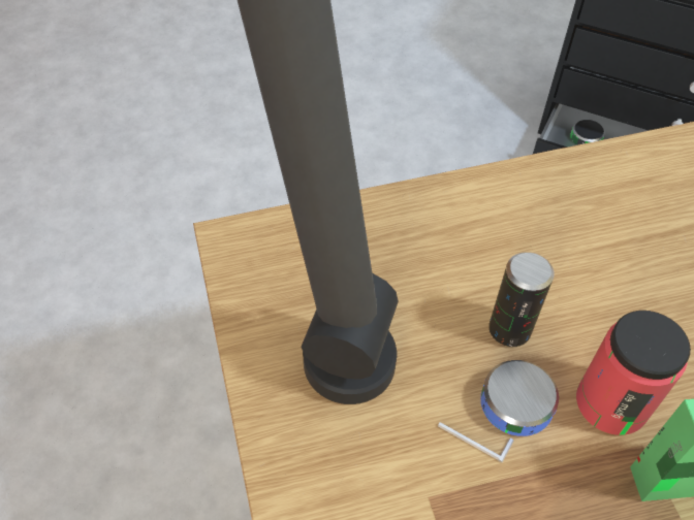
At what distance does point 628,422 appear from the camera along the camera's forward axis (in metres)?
0.890

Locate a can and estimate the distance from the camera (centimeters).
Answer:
(521, 298), 90.1 centimeters

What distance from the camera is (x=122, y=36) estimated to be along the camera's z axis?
2477 mm

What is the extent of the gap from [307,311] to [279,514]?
266mm

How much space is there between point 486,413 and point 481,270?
0.213 metres

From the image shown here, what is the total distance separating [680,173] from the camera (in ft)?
3.822

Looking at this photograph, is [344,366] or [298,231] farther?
[344,366]

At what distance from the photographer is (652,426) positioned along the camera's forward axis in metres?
0.931

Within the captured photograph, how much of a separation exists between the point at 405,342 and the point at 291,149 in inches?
16.43

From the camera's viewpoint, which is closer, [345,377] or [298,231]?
[298,231]

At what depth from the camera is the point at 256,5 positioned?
53.7 cm

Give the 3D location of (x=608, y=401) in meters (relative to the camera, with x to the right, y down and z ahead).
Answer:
(0.284, 0.155, 0.872)

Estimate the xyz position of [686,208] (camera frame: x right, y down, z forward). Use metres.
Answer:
(0.473, -0.071, 1.126)

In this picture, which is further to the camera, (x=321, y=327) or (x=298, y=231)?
(x=321, y=327)

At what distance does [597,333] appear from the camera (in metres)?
1.004

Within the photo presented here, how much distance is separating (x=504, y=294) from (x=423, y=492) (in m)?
0.242

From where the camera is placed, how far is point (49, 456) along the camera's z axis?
164.7 centimetres

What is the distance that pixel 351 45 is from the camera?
245.3 centimetres

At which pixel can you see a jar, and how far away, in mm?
(632, 371), 818 mm

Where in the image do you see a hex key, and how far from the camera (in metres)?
[477,445], 0.907 metres
